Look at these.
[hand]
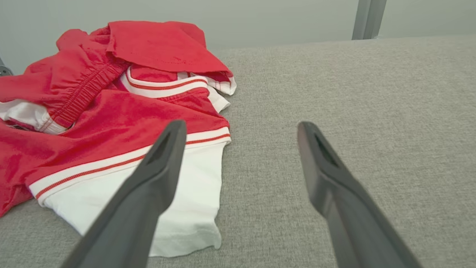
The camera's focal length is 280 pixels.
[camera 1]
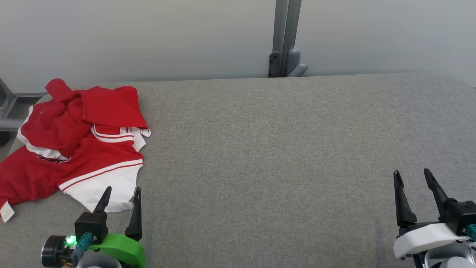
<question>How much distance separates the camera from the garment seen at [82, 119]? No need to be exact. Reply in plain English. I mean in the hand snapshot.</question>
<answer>The garment seen at [82, 119] sits about 25 centimeters away.</answer>
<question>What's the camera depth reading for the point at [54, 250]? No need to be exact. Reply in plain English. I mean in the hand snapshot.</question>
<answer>Looks like 19 centimeters.</answer>
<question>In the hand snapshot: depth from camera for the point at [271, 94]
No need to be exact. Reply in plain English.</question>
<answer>The camera is 30 centimeters from the point at [271, 94].</answer>
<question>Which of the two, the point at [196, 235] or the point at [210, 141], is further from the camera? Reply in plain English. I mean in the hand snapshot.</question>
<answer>I think the point at [210, 141].</answer>
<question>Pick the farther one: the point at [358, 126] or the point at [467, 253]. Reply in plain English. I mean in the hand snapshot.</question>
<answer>The point at [358, 126] is the farther one.</answer>
